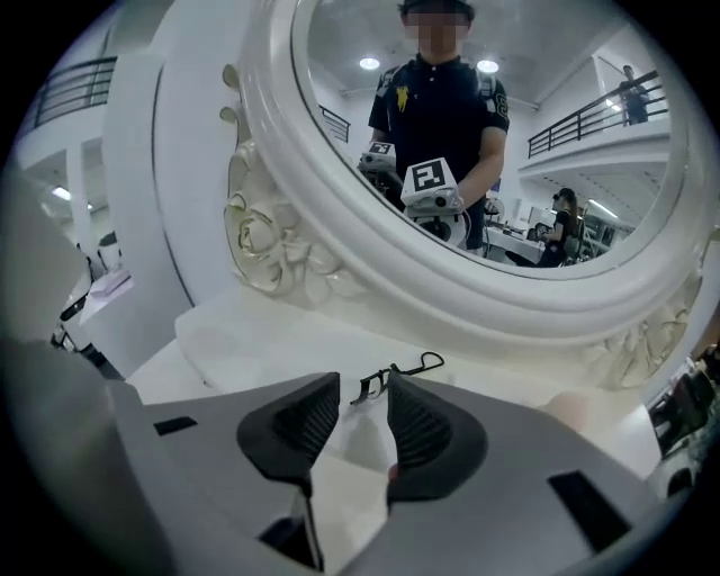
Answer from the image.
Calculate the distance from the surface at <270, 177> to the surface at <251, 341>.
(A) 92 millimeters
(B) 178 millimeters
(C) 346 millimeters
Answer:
(B)
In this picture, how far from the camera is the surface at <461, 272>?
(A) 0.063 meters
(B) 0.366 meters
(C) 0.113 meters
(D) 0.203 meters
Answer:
(C)
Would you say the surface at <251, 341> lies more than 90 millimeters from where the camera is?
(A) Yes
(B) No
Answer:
(A)
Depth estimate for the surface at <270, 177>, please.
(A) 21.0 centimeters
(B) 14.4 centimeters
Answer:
(B)
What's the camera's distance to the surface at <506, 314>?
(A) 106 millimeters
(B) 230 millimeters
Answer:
(A)
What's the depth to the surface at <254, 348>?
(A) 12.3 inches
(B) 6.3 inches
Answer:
(B)
